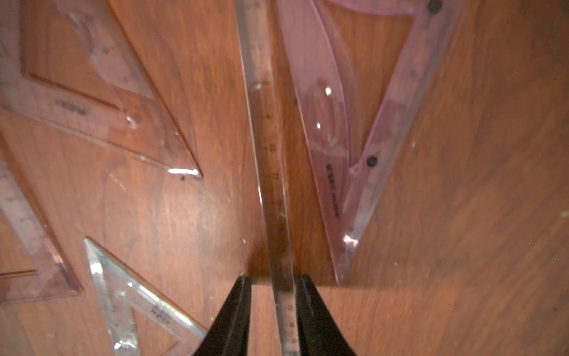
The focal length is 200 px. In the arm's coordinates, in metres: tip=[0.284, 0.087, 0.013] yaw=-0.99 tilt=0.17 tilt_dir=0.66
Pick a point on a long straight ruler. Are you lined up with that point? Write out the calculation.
Long straight ruler: pixel (263, 103)
Spot straight below the gripper: (278, 285)
Offset right in the picture ≈ -0.006 m
Offset up in the picture ≈ 0.079 m
Picture right, in the arm's axes = (cos(yaw), sin(yaw)) = (cos(-0.99), sin(-0.99)) = (0.549, -0.836)
Picture up, in the arm's axes = (-sin(yaw), cos(yaw)) = (0.836, 0.549)
Move = offset right * picture right + offset up * picture up = -0.006 * (0.549, -0.836) + 0.079 * (0.836, 0.549) = (0.063, 0.048) m
Goal = tip + move = (0.284, 0.087) + (0.063, 0.048) = (0.347, 0.135) m
Distance to move = sqrt(0.063^2 + 0.048^2) = 0.079 m
Lined up (within 0.02 m)? 0.079 >= 0.02, so no
